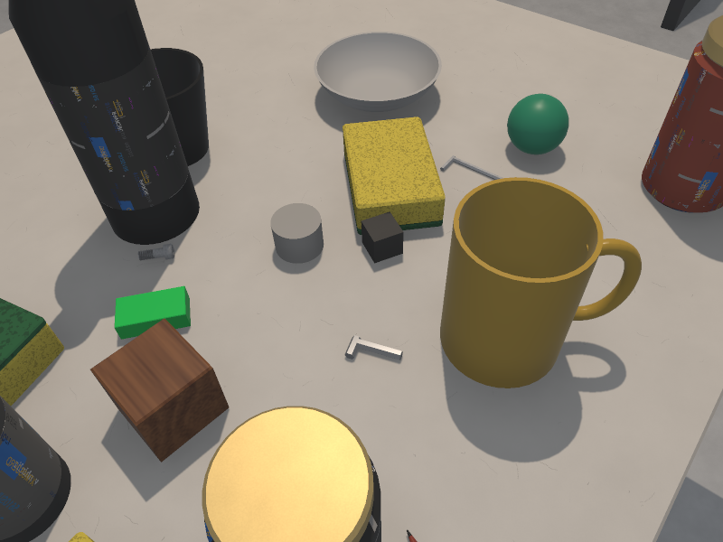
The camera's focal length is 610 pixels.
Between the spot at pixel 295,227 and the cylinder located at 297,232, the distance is 0.006 metres.
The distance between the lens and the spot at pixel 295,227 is 0.472 metres.
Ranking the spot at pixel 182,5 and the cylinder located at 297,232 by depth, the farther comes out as the spot at pixel 182,5.
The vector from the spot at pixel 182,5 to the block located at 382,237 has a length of 0.501 metres.
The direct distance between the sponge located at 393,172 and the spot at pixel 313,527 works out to 0.324 metres.
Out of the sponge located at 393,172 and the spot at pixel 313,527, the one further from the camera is the sponge located at 393,172.
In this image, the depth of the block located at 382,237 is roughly 0.467 metres.
